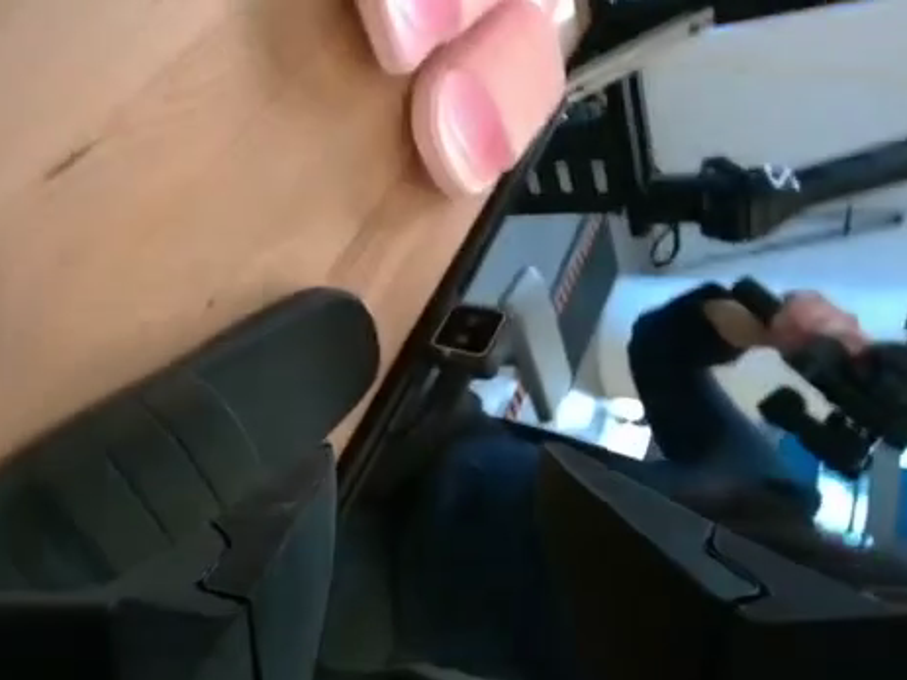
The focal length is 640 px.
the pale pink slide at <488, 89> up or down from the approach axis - up
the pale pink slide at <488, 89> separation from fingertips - 35.9 centimetres
